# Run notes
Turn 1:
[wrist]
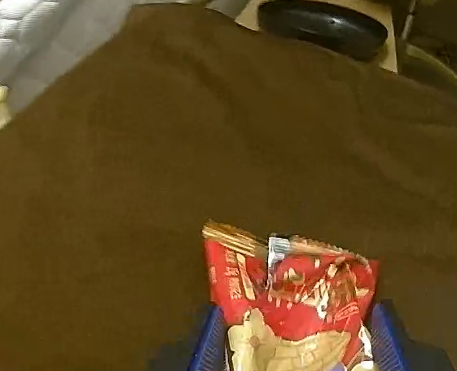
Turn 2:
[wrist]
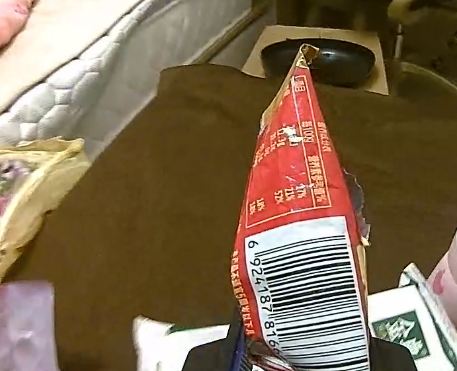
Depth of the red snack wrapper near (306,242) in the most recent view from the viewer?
The camera sees the red snack wrapper near (306,242) in the most recent view at a depth of 8.0cm.
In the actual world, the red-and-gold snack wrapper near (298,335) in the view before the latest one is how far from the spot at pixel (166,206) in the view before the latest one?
The distance separating the red-and-gold snack wrapper near (298,335) in the view before the latest one and the spot at pixel (166,206) in the view before the latest one is roughly 8.6cm.
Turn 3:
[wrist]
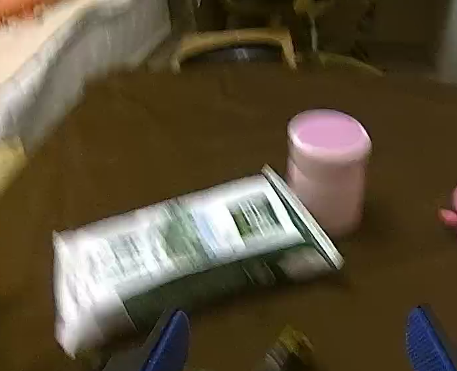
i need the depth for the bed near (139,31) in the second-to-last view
The depth at the bed near (139,31) in the second-to-last view is 68.5cm.
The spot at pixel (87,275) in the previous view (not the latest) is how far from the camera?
The distance from the camera to the spot at pixel (87,275) in the previous view (not the latest) is 25.5cm.
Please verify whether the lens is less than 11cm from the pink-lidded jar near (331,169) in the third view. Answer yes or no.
no
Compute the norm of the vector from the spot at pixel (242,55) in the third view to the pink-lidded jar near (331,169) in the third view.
The straight-line distance between the spot at pixel (242,55) in the third view and the pink-lidded jar near (331,169) in the third view is 79.0cm.
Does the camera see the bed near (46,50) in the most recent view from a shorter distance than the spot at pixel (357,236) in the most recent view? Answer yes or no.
no
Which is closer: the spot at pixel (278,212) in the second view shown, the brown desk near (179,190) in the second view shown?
Measured from the camera, the closer of the spot at pixel (278,212) in the second view shown and the brown desk near (179,190) in the second view shown is the spot at pixel (278,212) in the second view shown.
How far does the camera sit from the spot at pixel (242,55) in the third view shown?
The range from the camera to the spot at pixel (242,55) in the third view shown is 96.7cm.
